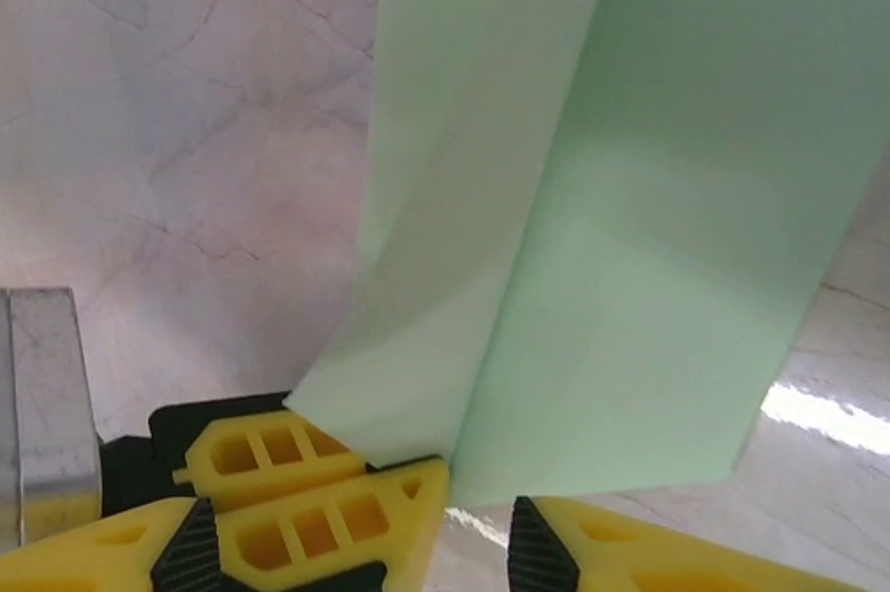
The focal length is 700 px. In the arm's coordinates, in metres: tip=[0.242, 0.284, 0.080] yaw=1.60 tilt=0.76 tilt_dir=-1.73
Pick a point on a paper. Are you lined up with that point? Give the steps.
Paper: at (753, 64)
Going straight down, the gripper lands at: (596, 358)
Error right in the picture ≈ 0.021 m
Error up in the picture ≈ 0.057 m
Picture right, in the arm's axes = (cos(yaw), sin(yaw)) = (cos(1.60), sin(1.60)) = (-0.029, 1.000)
Picture up, in the arm's axes = (-sin(yaw), cos(yaw)) = (-1.000, -0.029)
Move = error right × picture right + error up × picture up = 0.021 × (-0.029, 1.000) + 0.057 × (-1.000, -0.029) = (-0.058, 0.019) m
New position = tip + move = (0.242, 0.284) + (-0.058, 0.019) = (0.184, 0.303) m
Length of the move = √((-0.058)² + 0.019²) = 0.061 m
Lined up (within 0.02 m)? 0.061 ≥ 0.02, so no
